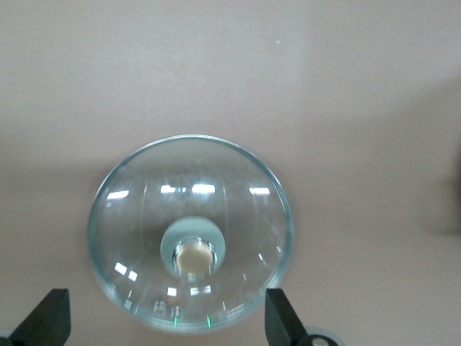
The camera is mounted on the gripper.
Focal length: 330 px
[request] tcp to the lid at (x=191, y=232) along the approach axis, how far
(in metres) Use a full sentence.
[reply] Along the tool axis, the lid at (x=191, y=232) sits beyond the tool tip by 0.191 m.
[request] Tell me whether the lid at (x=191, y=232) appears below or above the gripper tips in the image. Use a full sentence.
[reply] The lid at (x=191, y=232) appears above the gripper tips in the image.
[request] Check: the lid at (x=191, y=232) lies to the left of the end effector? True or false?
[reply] False
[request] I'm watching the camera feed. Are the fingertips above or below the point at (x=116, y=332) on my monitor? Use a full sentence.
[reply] In the photo, the fingertips are above the point at (x=116, y=332).
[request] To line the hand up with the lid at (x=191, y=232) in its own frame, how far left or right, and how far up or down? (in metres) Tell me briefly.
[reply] Move 0.012 m to the right and 0.021 m down.
